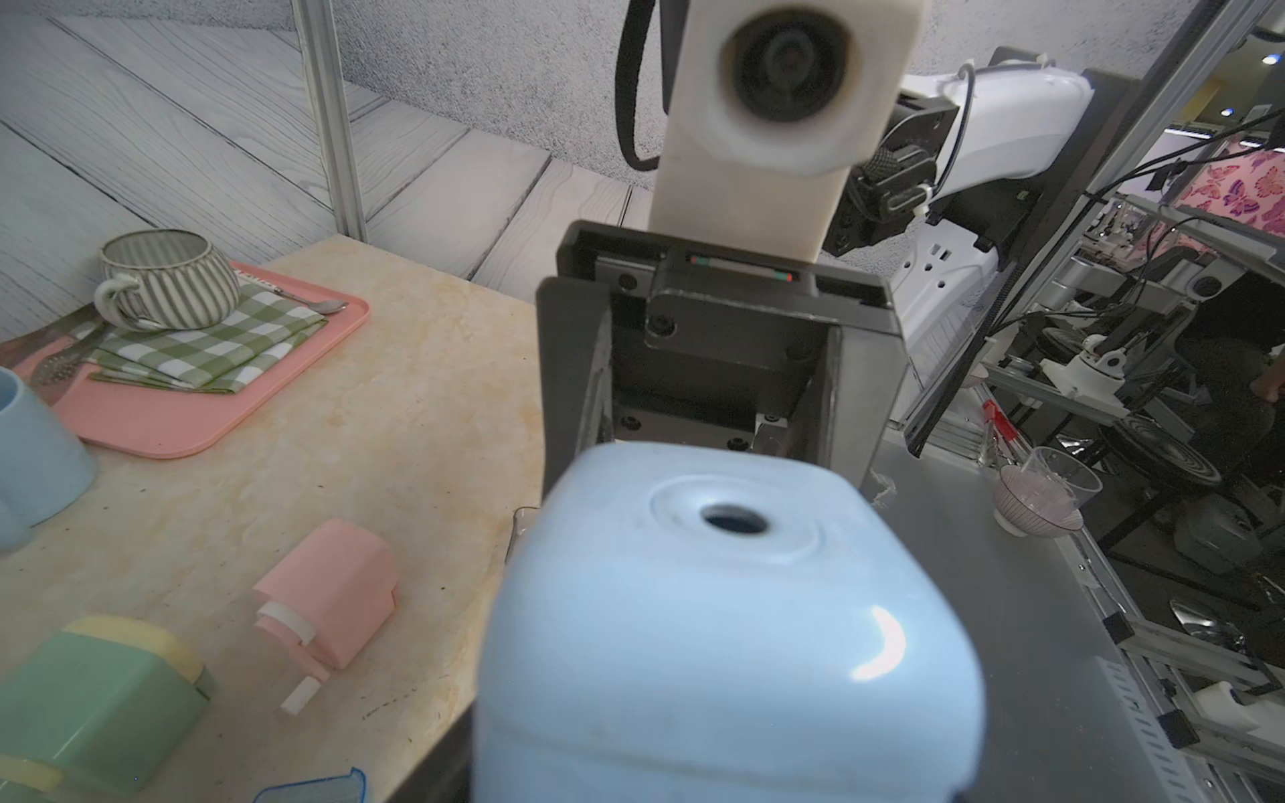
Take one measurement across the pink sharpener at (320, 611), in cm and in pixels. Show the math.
Actual size ≈ 8.1 cm
Opposite edges: (276, 564), (359, 651)
Size in pixels = √((359 - 276)² + (651 - 564)²) = 120 px
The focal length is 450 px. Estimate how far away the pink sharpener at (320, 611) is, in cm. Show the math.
Distance = focal length × actual size / size in pixels = 450 × 8.1 / 120 = 30.4 cm
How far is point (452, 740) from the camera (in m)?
0.065
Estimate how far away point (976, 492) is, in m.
0.699
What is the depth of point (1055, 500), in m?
0.618
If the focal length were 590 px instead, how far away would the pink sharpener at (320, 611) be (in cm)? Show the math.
Distance = focal length × actual size / size in pixels = 590 × 8.1 / 120 = 39.8 cm
